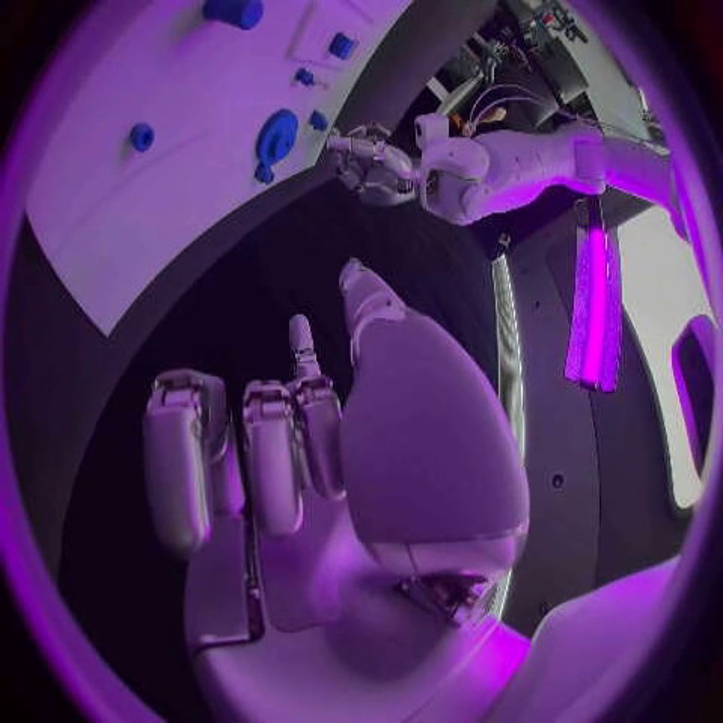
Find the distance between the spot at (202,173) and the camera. Roughly 0.129 m
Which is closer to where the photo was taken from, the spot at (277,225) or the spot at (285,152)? The spot at (285,152)
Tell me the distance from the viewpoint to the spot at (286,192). Roughly 0.343 m
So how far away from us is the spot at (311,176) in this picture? Roughly 0.379 m
